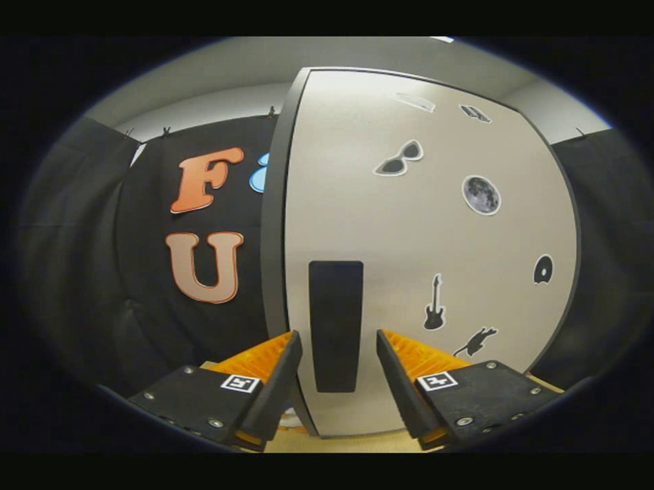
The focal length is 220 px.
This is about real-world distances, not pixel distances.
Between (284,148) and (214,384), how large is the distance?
196mm

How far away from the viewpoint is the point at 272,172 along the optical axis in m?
0.172

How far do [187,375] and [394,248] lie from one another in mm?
165

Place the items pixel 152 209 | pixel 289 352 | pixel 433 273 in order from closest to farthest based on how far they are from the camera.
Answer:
pixel 289 352
pixel 433 273
pixel 152 209

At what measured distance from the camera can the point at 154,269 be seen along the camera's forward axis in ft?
2.189

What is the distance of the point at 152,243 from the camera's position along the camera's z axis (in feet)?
2.212

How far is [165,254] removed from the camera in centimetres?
69.4

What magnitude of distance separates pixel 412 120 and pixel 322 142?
0.096 m

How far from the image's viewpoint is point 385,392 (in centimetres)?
16.3

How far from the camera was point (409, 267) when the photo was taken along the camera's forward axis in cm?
16.5

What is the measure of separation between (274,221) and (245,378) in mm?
130

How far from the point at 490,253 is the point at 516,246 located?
4.4cm

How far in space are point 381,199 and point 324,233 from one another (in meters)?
0.056

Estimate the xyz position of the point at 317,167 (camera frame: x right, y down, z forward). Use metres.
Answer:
(-0.008, -0.074, 0.171)

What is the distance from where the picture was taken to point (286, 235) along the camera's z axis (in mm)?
168

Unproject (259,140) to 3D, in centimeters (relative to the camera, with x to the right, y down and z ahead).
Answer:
(-28.7, -50.2, 78.9)

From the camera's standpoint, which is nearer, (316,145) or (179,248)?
(316,145)

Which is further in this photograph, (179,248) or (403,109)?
(179,248)

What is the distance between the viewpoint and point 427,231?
6.47 inches

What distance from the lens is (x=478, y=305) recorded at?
163 millimetres

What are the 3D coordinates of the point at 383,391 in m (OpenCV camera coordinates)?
(0.055, 0.165, 0.164)

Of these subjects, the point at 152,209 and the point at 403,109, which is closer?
the point at 403,109

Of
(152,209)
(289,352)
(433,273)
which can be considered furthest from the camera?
(152,209)
